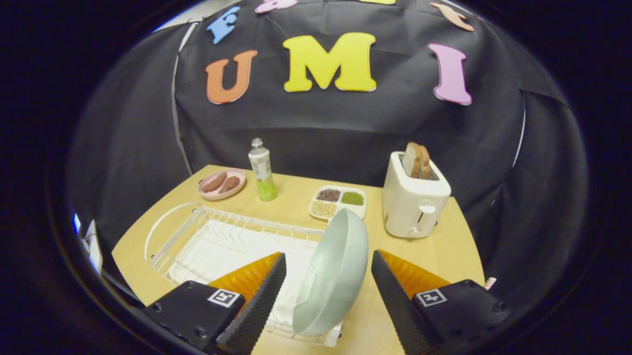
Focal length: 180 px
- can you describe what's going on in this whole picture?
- a gripper with two orange and black fingers is holding a pale green dish over a light wooden table. on the table there's a white wire rack, a plate with brown food on it, a bottle, a small divided tray and a white toaster with bread in it. behind it all is a black cloth backdrop with colorful letters on it.
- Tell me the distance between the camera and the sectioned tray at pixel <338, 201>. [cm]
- 53.9 centimeters
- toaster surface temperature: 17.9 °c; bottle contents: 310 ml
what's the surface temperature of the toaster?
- the toaster's surface temperature is 17.9 °c.
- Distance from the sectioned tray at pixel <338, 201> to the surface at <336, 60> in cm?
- 59.8 centimeters
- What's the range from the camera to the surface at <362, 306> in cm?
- 22.7 centimeters
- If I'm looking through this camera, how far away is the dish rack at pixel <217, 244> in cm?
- 37.8 centimeters
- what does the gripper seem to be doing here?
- it seems to be moving a pale green dish into or out of the white rack.
